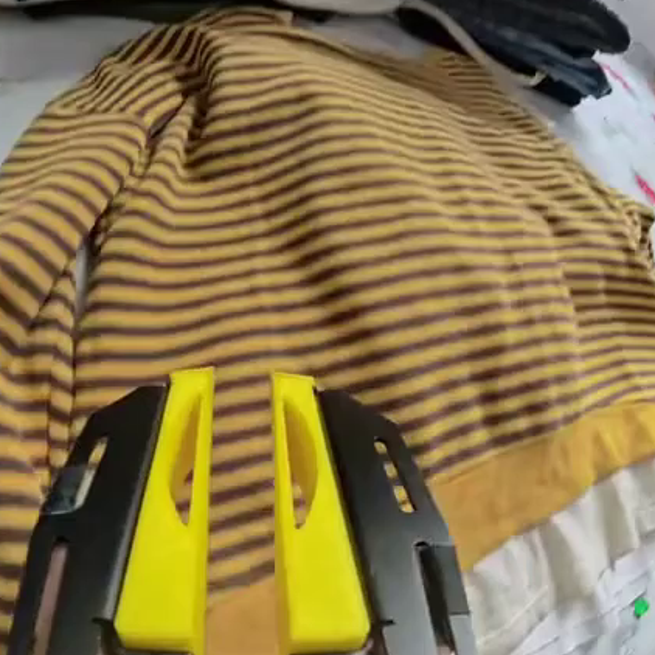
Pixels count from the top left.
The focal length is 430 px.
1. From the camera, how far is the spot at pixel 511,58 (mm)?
~643 mm
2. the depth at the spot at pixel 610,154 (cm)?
~71.6 cm
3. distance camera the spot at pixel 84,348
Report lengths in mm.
~214 mm
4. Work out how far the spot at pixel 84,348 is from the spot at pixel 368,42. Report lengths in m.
~0.558 m
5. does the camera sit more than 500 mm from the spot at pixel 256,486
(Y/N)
N
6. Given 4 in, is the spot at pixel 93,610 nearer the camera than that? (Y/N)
Y
